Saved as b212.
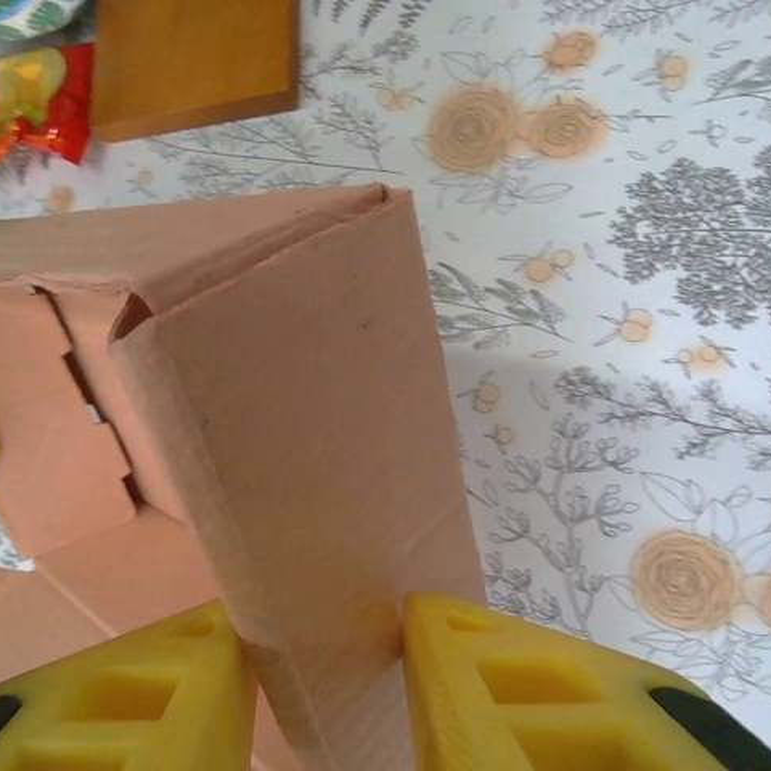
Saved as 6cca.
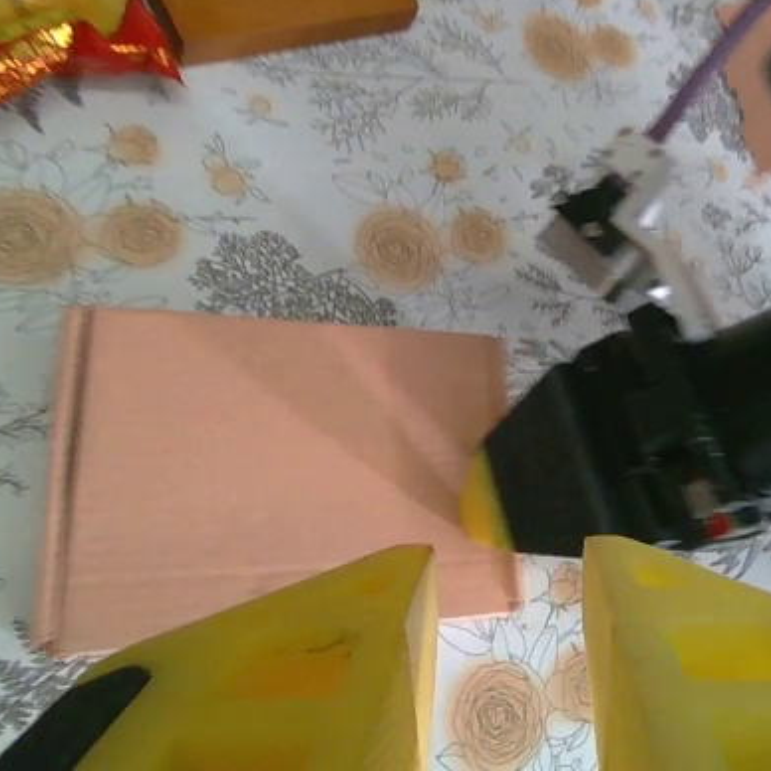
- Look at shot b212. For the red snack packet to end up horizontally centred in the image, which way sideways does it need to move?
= right
